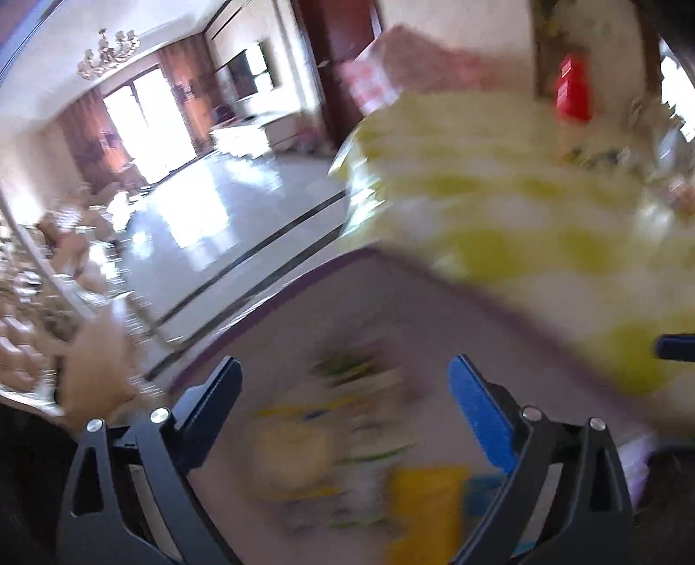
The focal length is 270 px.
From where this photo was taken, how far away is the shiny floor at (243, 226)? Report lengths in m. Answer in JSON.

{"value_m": 1.911}

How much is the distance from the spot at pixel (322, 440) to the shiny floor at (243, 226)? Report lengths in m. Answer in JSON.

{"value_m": 1.954}

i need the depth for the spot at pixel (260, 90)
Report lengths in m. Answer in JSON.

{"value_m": 2.731}

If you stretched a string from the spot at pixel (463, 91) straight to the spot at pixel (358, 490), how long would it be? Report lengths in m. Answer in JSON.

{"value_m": 1.568}

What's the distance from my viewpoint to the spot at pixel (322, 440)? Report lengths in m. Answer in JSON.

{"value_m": 0.212}

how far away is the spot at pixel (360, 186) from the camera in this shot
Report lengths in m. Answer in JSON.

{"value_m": 0.340}

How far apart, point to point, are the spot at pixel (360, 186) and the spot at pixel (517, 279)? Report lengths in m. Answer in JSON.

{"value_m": 0.236}

